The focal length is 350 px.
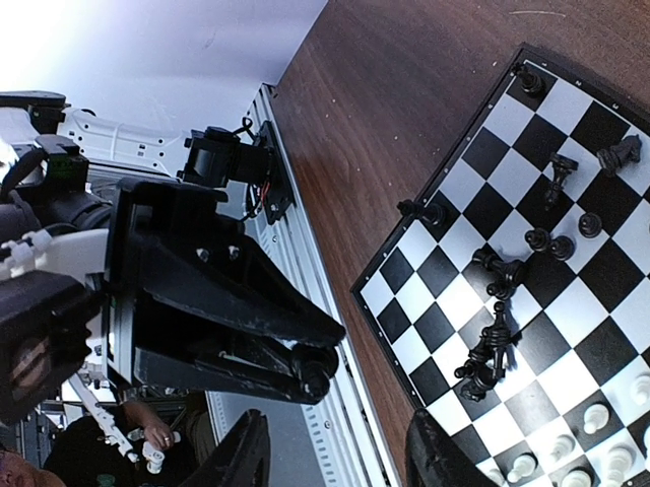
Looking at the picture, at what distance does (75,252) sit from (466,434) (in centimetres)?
27.0

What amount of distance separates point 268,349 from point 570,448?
0.194 meters

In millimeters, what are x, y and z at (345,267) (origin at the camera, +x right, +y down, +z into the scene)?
(17, 29, 383)

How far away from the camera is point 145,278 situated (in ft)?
0.384

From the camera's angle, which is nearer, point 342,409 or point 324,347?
point 324,347

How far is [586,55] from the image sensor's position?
17.7 centimetres

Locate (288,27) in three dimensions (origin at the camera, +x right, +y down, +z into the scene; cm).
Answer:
(-7.5, -38.8, 54.4)

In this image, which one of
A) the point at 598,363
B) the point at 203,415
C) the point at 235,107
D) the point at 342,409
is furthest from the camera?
the point at 203,415

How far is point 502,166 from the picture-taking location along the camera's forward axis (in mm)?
222

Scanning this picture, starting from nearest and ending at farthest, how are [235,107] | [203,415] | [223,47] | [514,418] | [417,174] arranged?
[514,418]
[417,174]
[223,47]
[235,107]
[203,415]

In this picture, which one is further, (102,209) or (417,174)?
(417,174)

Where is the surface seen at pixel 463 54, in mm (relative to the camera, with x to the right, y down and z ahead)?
(123, -172, 270)

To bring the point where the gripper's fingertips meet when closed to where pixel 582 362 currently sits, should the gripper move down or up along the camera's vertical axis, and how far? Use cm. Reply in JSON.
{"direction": "down", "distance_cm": 1.9}

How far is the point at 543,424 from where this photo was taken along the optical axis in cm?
17.2

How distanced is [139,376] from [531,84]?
0.287 m

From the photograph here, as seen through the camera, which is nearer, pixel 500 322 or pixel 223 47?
pixel 500 322

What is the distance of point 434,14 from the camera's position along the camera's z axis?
29.9cm

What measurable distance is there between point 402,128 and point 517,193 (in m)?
0.154

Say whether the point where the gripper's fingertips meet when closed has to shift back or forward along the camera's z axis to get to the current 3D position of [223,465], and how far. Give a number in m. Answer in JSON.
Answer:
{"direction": "back", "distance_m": 0.030}

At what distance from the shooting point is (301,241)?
461 mm

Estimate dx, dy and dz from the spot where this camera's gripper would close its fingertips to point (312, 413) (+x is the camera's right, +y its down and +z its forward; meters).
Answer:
(-0.024, 0.163, 0.307)

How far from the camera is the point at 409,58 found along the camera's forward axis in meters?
0.326

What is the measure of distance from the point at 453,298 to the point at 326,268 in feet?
0.628

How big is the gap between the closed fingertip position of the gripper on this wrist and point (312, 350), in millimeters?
36

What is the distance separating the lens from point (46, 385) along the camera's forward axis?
0.254ft

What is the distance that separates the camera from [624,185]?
0.150 metres

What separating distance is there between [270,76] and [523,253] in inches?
23.76
